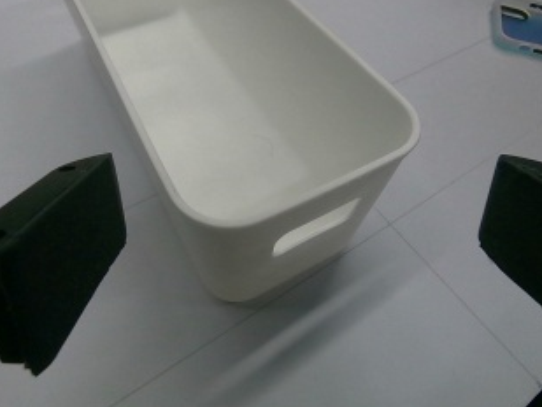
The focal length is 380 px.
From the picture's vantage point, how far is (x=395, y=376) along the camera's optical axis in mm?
182

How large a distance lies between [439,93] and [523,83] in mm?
77

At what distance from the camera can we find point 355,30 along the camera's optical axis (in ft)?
1.09

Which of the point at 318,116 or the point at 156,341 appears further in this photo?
the point at 318,116

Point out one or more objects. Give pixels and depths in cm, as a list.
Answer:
- white bin [256, 141]: 25.6 cm

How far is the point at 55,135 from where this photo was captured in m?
0.25

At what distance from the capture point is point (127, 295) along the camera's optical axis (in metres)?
0.20

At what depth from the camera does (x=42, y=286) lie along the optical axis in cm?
6.6

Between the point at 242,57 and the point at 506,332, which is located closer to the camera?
the point at 506,332

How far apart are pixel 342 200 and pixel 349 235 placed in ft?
0.20

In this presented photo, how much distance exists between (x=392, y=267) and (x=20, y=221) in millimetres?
188

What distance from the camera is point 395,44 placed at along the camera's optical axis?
1.066ft

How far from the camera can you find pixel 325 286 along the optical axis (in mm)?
205

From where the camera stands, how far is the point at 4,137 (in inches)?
9.85

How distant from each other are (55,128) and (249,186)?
5.49 inches

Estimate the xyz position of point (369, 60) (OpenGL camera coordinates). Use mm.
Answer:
(81, 118, -311)

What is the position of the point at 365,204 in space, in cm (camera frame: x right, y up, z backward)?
(4.1, 0.0, -16.3)

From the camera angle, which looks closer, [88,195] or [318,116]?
[88,195]
